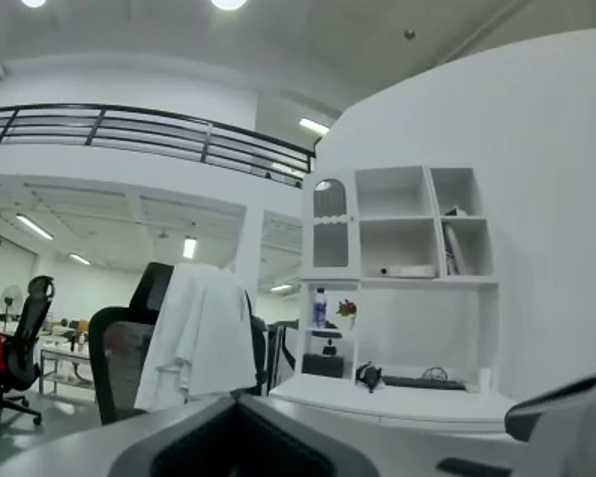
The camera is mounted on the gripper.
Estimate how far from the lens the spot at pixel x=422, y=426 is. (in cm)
I'd estimate 55.5cm.
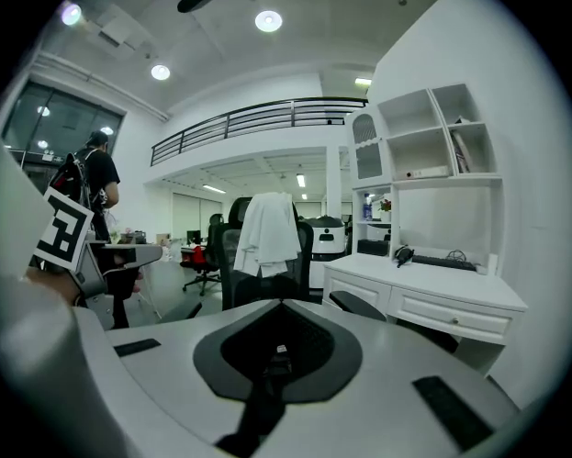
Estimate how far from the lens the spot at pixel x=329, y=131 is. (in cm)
I'd estimate 217.5cm.
